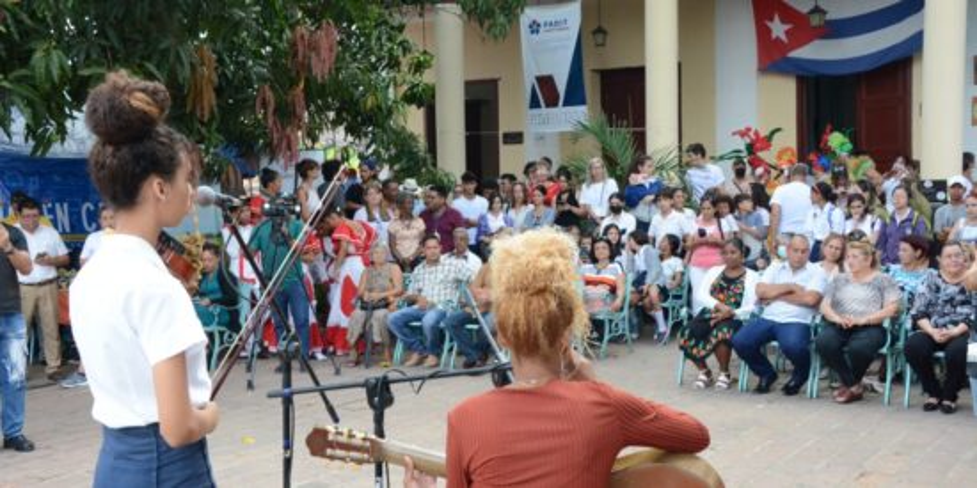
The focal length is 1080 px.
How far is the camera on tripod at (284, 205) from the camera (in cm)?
530.9
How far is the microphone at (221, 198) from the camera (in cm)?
419.7
